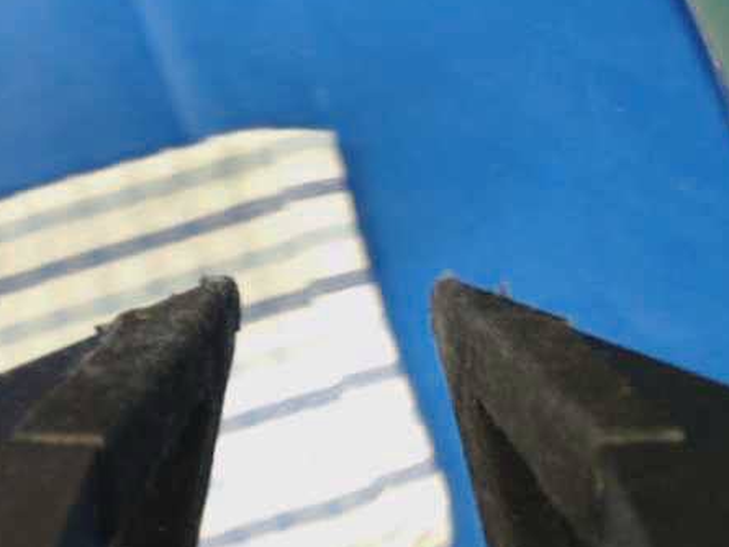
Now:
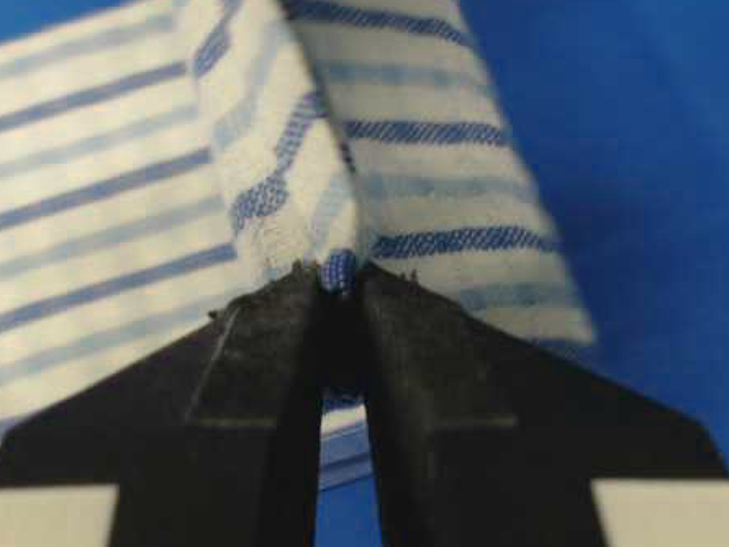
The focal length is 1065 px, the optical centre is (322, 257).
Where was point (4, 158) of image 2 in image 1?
out of view
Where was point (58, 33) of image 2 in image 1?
out of view
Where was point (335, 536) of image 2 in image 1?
out of view
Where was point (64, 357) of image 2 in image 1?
out of view
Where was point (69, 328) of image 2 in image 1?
out of view
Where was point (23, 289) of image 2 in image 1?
out of view
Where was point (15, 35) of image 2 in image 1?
out of view
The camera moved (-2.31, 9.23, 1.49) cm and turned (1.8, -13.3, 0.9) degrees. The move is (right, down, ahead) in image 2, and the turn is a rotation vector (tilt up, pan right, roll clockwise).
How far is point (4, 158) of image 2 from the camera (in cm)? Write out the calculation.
Match in image 1: out of view, so can't triangulate
Depth by eye ≈ 27.2 cm
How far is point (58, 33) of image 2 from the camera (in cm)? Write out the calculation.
Match in image 1: out of view, so can't triangulate
Depth by eye ≈ 28.2 cm
